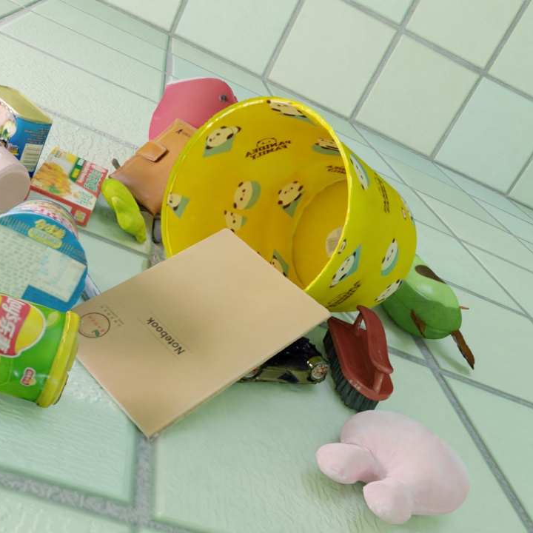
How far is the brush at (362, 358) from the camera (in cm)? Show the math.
Opposite edges: (357, 306), (379, 402)
Real span across the view ≈ 10.7 cm
Span in the image = √((379 - 357)² + (402 - 306)²) = 98 px
Focal length ≈ 680 px
Depth = focal length · real span / span in the image = 680 · 10.7 / 98 = 74.2 cm
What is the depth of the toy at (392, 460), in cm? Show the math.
Opposite edges: (343, 424), (452, 511)
Real span across the view ≈ 12.2 cm
Span in the image = √((452 - 343)² + (511 - 424)²) = 139 px
Depth = focal length · real span / span in the image = 680 · 12.2 / 139 = 59.7 cm
